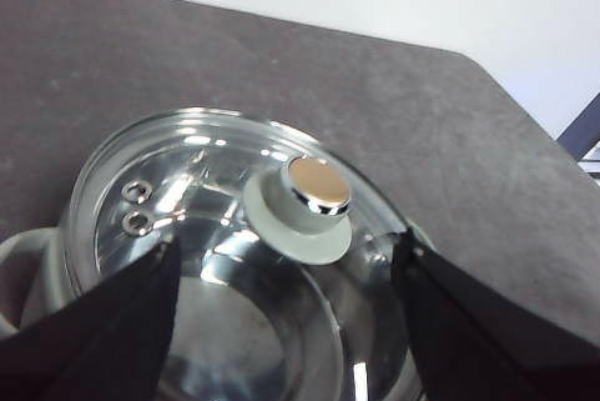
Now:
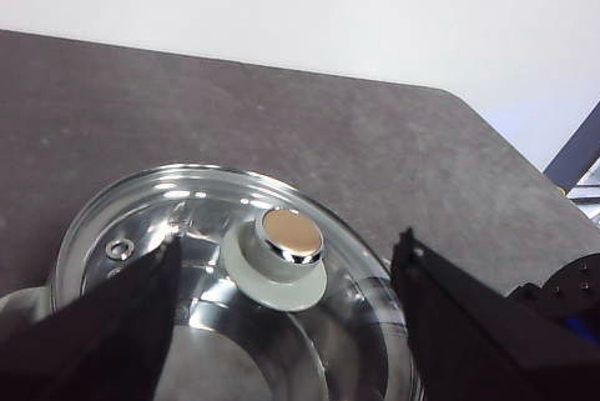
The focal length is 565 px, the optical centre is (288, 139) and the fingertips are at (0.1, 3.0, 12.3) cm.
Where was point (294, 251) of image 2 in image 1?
[321, 202]
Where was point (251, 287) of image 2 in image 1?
[273, 238]
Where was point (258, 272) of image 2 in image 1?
[281, 222]
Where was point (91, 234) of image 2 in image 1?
[106, 174]
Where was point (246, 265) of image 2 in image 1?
[268, 214]
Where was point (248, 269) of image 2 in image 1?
[271, 218]
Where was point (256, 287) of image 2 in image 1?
[278, 238]
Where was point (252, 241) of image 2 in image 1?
[275, 191]
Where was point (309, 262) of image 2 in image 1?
[336, 214]
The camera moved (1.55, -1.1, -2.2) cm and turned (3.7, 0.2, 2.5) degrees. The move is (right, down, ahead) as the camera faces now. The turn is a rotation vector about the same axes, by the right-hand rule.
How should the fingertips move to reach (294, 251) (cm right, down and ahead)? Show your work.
Match in image 1: (321, 202)
Lens distortion: small
Corrected for the turn = (321, 202) rotated by (-3.7, -0.2, -2.5) degrees = (323, 238)
Shift in x = 323 - 294 = 29 px
Pixels from centre = 323 - 288 = 35 px
Depth = (focal length * move right - pixels from centre * move ahead) / shift = (565 * 1.55 - 35 * (-2.2)) / 29 = (875.75 - (-77)) / 29 = 952.75 / 29 = 32.9 cm
Right of the camera = (x - centre x) * depth / focal length = (294 - 288) * 32.9 / 565 = 0.3 cm
Down from the camera = (y - centre y) * depth / focal length = (251 - 139) * 32.9 / 565 = 6.5 cm
Offset = (right, down, depth) - fingertips = (0.3, 6.5, 32.9) - (0.1, 3.0, 12.3) = (0.2, 3.5, 20.6) cm
Between the fingers? no
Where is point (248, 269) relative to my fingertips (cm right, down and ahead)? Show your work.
Match in image 1: (271, 218)
Lens distortion: small
Corrected for the turn = (271, 218) rotated by (-3.7, -0.2, -2.5) degrees = (273, 256)
Shift in x = 273 - 248 = 25 px
Pixels from centre = 273 - 288 = -15 px
Depth = (focal length * move right - pixels from centre * move ahead) / shift = (565 * 1.55 - (-15) * (-2.2)) / 25 = (875.75 - 33) / 25 = 842.75 / 25 = 33.7 cm
Right of the camera = (x - centre x) * depth / focal length = (248 - 288) * 33.7 / 565 = -2.4 cm
Down from the camera = (y - centre y) * depth / focal length = (269 - 139) * 33.7 / 565 = 7.8 cm
Offset = (right, down, depth) - fingertips = (-2.4, 7.8, 33.7) - (0.1, 3.0, 12.3) = (-2.5, 4.8, 21.4) cm
Between the fingers? no
